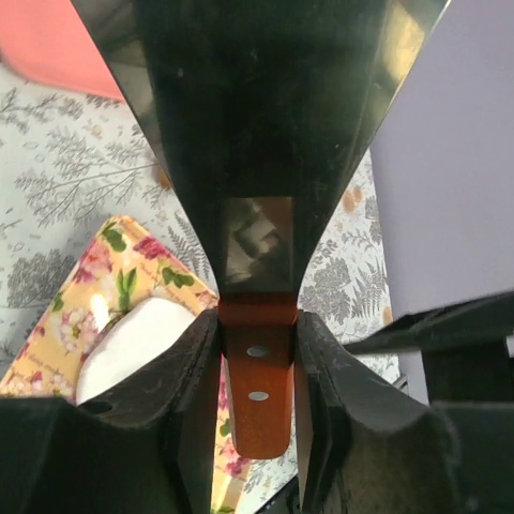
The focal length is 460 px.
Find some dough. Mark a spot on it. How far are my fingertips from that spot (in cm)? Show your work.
Where the fingertips would meet: at (261, 320), depth ≈ 14.9 cm
Dough: at (144, 334), depth ≈ 41.7 cm
Forward = object depth - fingertip depth = 41.7 - 14.9 = 26.8 cm
Right of the fingertips ≈ -11.0 cm
Down from the fingertips ≈ 4.7 cm
Distance = √(forward² + right² + down²) = √(26.8² + (-11.0)² + 4.7²) = 29.3 cm
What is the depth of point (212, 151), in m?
0.080
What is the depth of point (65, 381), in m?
0.369
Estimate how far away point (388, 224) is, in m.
0.874
